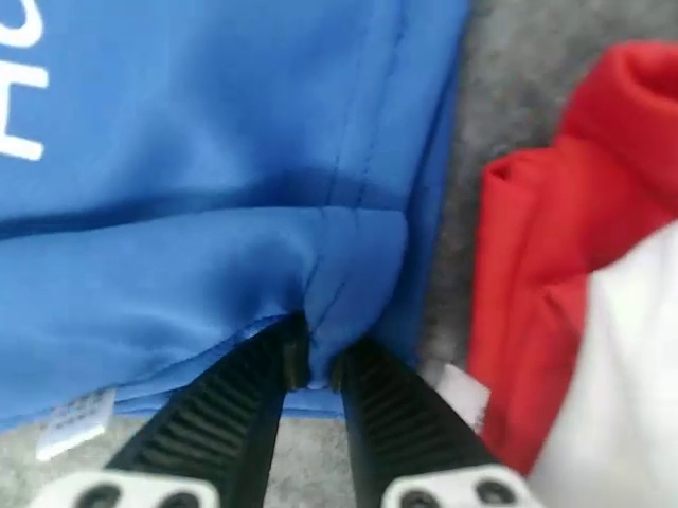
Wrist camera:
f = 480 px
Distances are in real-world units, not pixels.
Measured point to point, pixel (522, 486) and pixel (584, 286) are 3.3 cm apart.
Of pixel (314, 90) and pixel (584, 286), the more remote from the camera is pixel (314, 90).
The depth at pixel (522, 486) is 7.4 cm.
